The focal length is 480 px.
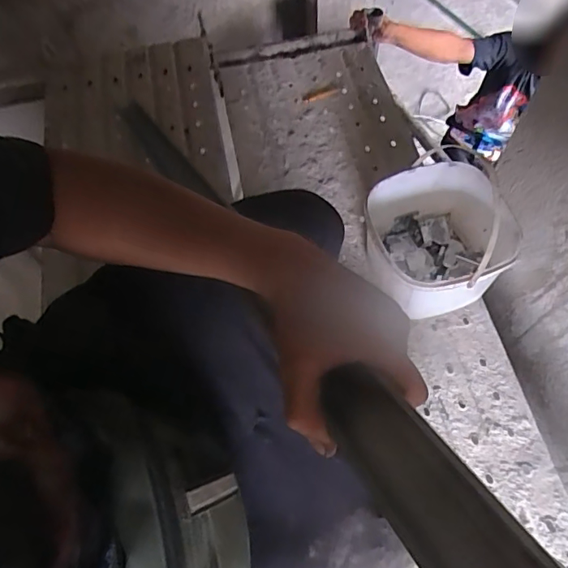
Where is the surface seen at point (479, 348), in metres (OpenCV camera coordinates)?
(0.348, 0.115, 0.858)

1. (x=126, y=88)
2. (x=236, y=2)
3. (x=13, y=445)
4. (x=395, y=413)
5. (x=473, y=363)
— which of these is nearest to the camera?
(x=395, y=413)

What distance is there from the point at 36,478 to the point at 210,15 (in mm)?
1470

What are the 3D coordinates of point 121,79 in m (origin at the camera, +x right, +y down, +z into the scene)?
(-0.395, -0.495, 1.168)

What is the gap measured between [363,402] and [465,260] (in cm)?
67.2

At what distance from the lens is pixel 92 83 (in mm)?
1183

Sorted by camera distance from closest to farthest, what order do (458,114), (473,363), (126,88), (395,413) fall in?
(395,413) < (473,363) < (126,88) < (458,114)

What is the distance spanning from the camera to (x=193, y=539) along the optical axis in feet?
1.282

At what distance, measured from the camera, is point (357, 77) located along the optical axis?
1210 mm

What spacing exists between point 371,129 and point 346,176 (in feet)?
0.544

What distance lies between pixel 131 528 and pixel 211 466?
0.290 feet

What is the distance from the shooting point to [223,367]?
537 mm

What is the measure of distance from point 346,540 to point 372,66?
109.7cm

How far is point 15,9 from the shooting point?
3.769 ft

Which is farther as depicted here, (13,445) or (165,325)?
(165,325)

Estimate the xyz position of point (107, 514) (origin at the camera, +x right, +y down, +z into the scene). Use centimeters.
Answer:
(-13.7, 17.9, 37.4)

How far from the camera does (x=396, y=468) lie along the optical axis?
279 millimetres

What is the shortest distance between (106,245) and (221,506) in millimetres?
252

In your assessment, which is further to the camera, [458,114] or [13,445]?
[458,114]

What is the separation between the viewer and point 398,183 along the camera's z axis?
84.3cm

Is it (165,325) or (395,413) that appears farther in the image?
(165,325)

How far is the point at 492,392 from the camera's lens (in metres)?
0.824

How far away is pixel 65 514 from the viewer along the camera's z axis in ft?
1.158
